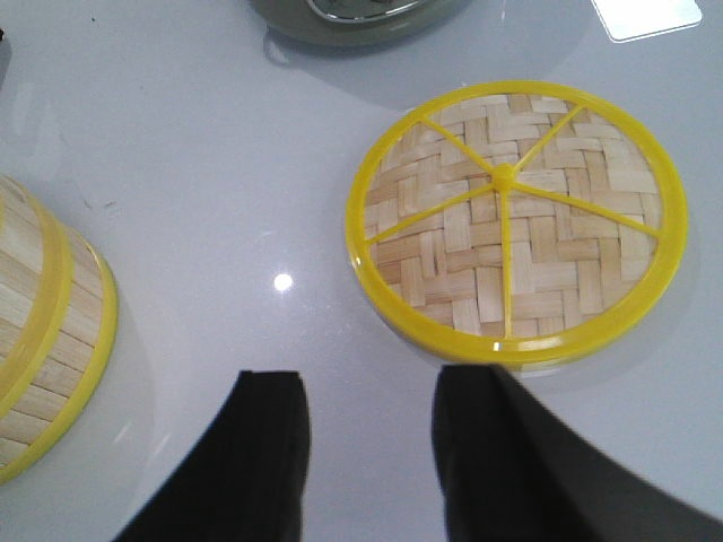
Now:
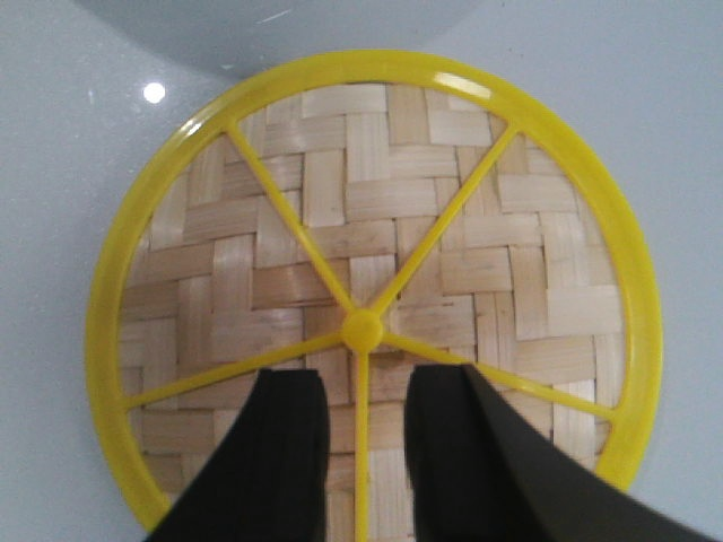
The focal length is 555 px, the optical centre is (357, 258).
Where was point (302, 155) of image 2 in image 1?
[463, 122]
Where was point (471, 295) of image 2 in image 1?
[563, 169]
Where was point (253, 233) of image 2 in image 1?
[439, 153]
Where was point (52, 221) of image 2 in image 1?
[321, 179]
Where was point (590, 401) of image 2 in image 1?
[641, 224]
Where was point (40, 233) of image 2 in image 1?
[314, 184]
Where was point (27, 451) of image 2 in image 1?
[301, 288]
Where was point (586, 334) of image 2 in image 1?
[634, 191]
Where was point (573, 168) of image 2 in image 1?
[617, 121]
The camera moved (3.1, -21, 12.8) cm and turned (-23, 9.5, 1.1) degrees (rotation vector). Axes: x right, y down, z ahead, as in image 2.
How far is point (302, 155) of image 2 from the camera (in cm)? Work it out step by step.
In image 1: (463, 122)
Lens distortion: small
Corrected for the turn = (463, 122) rotated by (23, -9.5, -1.1) degrees = (375, -153)
Shift in y = -153 − 155 = -308 px
Pixels from centre = -153 − 258 = -411 px
Depth = (focal length × move down − pixels from centre × move ahead) / shift = (555 × (-21) − (-411) × 12.8) / (-308) = (-11655 − (-5260.8)) / (-308) = -6394.2 / (-308) = 20.8 cm
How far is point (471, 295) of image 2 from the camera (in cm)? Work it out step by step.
In image 1: (563, 169)
Lens distortion: small
Corrected for the turn = (563, 169) rotated by (23, -9.5, -1.1) degrees = (482, -83)
Shift in y = -83 − 295 = -378 px
Pixels from centre = -83 − 258 = -341 px
Depth = (focal length × move down − pixels from centre × move ahead) / shift = (555 × (-21) − (-341) × 12.8) / (-378) = (-11655 − (-4364.8)) / (-378) = -7290.2 / (-378) = 19.3 cm
